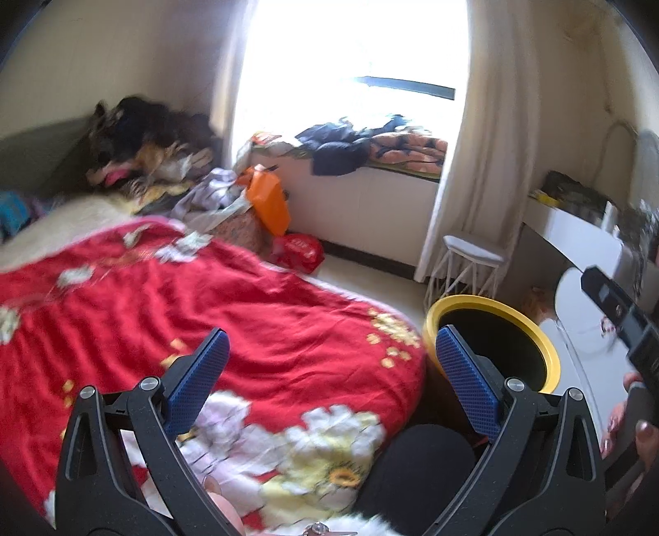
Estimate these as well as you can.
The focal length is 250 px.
<question>From the camera's point of view, how much farther is the spot at (284, 146) than the spot at (431, 264), in centimeters? No need to be exact. Say it as you would aloud.</question>
<answer>Thirty-five centimetres.</answer>
<question>How far does the spot at (148, 112) lie from the point of view of this shot, in centimeters? No need to be exact. Say it as you would aloud.</question>
<answer>One hundred ten centimetres.</answer>
<question>Pick the nearer of the bag located at (267, 198) and the spot at (449, 144).</question>
<answer>The spot at (449, 144).</answer>
<question>Locate the bed cover with one point.</question>
<answer>(246, 313)</answer>
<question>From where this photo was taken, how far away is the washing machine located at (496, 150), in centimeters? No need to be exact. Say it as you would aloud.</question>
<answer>No washing machine visible.</answer>
